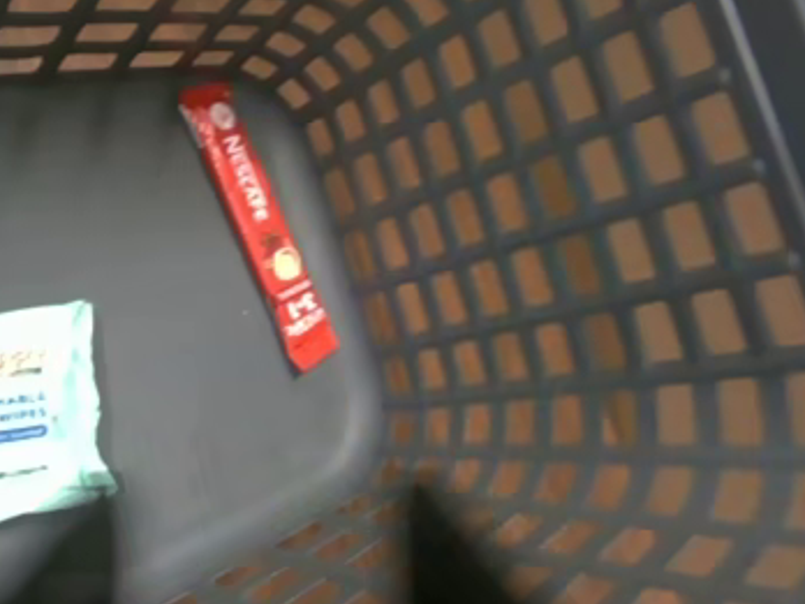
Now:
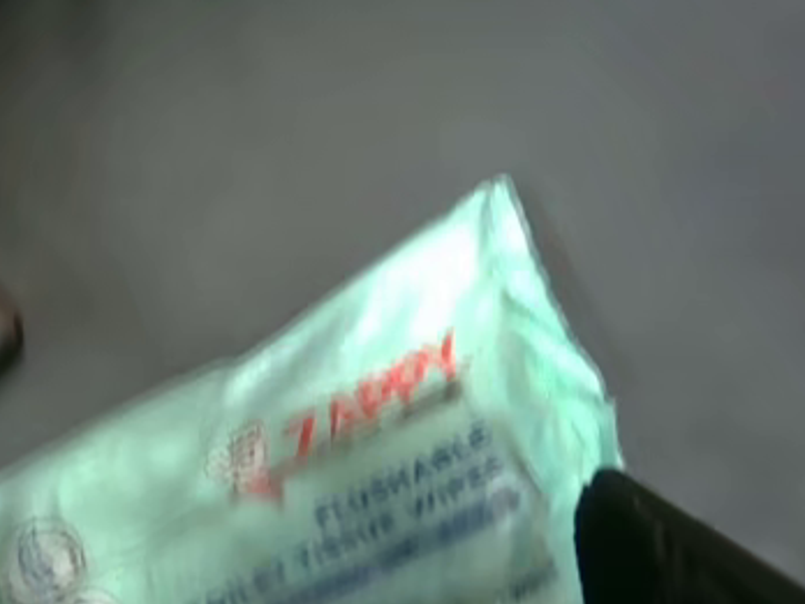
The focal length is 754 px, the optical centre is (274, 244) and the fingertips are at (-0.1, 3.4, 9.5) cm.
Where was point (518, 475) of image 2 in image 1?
[51, 421]
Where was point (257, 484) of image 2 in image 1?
out of view
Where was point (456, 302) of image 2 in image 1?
[50, 342]
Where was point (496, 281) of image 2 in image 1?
[73, 341]
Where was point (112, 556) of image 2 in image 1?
out of view
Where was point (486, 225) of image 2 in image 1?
[78, 315]
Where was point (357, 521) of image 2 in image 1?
out of view
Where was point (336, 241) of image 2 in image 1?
[6, 298]
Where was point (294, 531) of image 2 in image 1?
out of view
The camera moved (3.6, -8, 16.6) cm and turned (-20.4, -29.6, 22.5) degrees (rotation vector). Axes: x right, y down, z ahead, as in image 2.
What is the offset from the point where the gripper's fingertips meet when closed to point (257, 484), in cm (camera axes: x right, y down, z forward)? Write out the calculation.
Match in image 1: out of view, so can't triangulate
Depth by eye ≈ 14.3 cm
Right of the camera = (x - centre x) · depth / focal length = (257 - 274) · 14.3 / 754 = -0.3 cm
Down from the camera = (y - centre y) · depth / focal length = (484 - 244) · 14.3 / 754 = 4.6 cm
From the fingertips = (right, down, depth) - fingertips = (-0.3, 4.6, 14.3) - (-0.1, 3.4, 9.5) = (-0.2, 1.2, 4.8) cm
Is that point where the fingertips would close? no
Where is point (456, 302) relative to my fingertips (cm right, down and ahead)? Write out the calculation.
Match in image 1: (50, 342)
Lens distortion: small
With the camera's turn undone = (50, 342) rotated by (20.4, 29.6, -22.5) degrees = (443, 72)
Disparity in y = 72 - 302 = -230 px
Pixels from centre = 72 - 244 = -172 px
Depth = (focal length · move down - pixels from centre · move ahead) / disparity = (754 · (-8) - (-172) · 16.6) / (-230) = (-6032 - (-2855.2)) / (-230) = -3176.8 / (-230) = 13.8 cm
Right of the camera = (x - centre x) · depth / focal length = (456 - 274) · 13.8 / 754 = 3.3 cm
Down from the camera = (y - centre y) · depth / focal length = (302 - 244) · 13.8 / 754 = 1.1 cm
From the fingertips = (right, down, depth) - fingertips = (3.3, 1.1, 13.8) - (-0.1, 3.4, 9.5) = (3.4, -2.3, 4.3) cm
Is that point where the fingertips would close? no
